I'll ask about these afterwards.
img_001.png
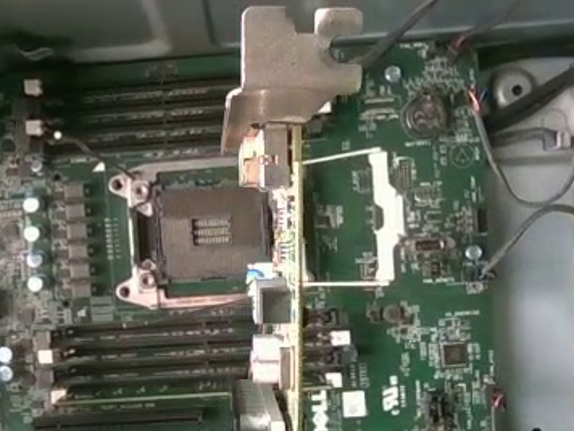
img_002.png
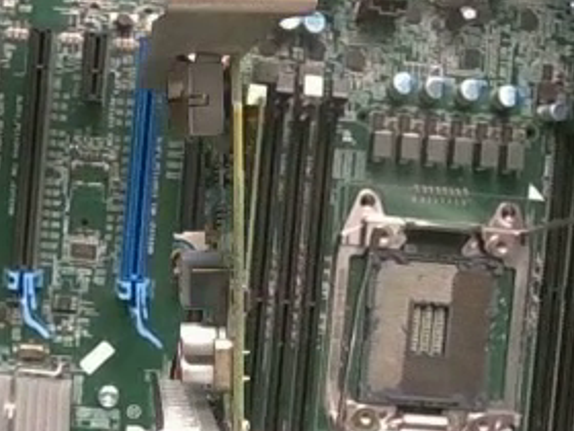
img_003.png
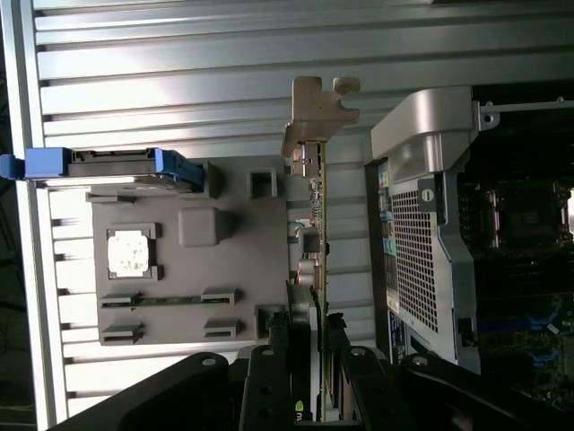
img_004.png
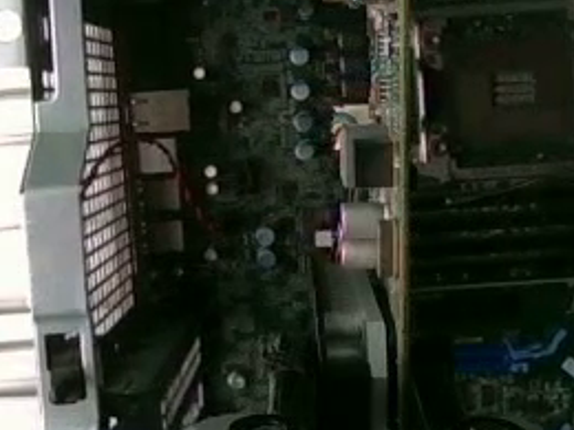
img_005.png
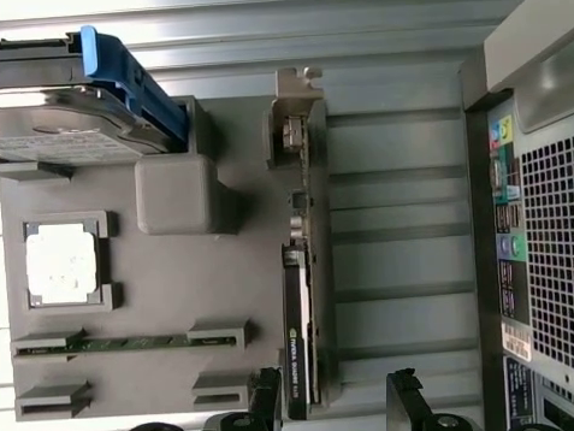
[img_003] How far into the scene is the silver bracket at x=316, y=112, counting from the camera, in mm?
130
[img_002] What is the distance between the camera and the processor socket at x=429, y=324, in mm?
325
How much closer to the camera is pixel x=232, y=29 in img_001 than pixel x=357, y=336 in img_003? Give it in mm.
94
